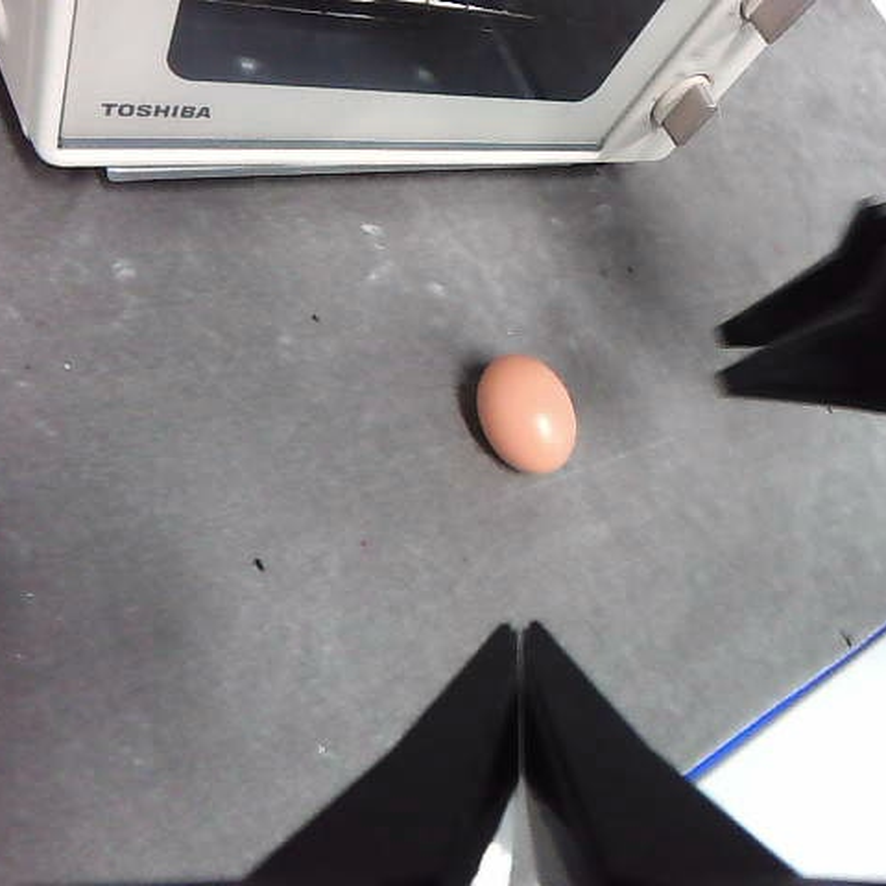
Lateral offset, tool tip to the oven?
It comes to 6.6 cm to the left.
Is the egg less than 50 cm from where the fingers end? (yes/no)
Yes
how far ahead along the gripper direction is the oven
31.0 cm in the pointing direction.
